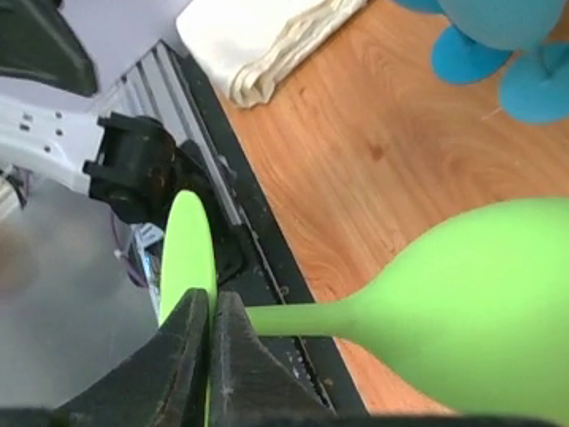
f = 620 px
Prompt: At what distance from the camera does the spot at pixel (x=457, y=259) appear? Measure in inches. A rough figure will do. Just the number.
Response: 7

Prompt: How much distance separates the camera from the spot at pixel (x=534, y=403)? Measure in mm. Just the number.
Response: 180

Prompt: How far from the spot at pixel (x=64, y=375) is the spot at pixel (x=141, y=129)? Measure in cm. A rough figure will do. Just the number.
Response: 31

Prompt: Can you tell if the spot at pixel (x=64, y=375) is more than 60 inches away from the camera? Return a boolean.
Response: false

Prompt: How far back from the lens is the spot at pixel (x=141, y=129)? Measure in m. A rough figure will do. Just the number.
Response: 0.56

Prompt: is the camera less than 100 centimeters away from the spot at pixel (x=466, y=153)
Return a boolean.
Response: true

